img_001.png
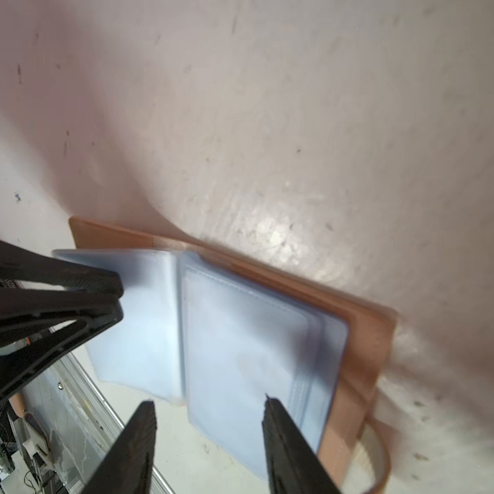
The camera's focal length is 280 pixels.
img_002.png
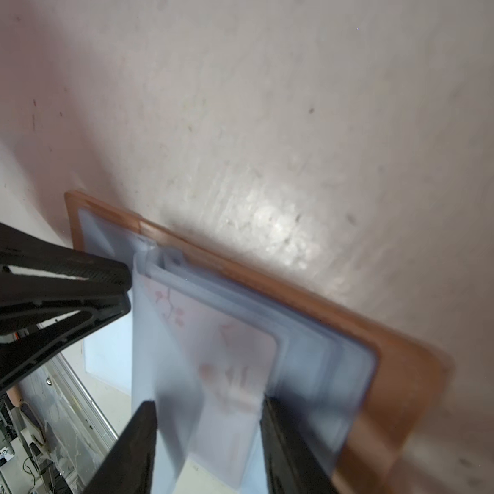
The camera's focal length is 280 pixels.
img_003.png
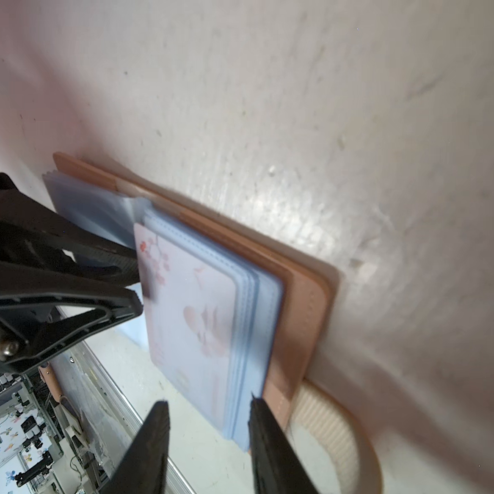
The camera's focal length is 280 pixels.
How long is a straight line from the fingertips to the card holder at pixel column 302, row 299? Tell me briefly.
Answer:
Looks like 4.7 centimeters.
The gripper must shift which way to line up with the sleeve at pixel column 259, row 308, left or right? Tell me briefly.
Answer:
Right for the sleeve at pixel column 259, row 308.
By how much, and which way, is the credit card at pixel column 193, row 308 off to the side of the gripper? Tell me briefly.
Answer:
Should be 0.9 centimeters left.
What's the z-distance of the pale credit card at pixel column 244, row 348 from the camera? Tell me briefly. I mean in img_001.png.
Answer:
Close to 12.6 centimeters.
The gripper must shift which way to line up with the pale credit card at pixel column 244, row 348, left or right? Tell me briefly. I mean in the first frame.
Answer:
Easy: right.
